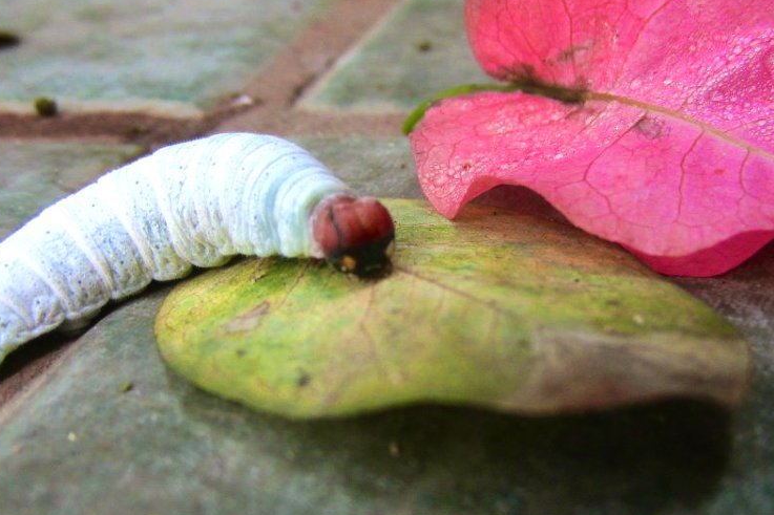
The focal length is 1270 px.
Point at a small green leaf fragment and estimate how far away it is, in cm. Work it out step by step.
Pixel: (453, 326)
Edges: (154, 326), (734, 331)
Size in the image = √((734 - 154)² + (331 - 326)²) = 580 px
Actual size ≈ 3.6 cm
Depth = focal length · actual size / size in the image = 1270 · 3.6 / 580 = 7.9 cm
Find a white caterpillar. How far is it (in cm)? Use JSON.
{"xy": [148, 243], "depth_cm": 9.5}
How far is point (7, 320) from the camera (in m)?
0.09
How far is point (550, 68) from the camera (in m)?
0.10
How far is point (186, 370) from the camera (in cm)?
8.3
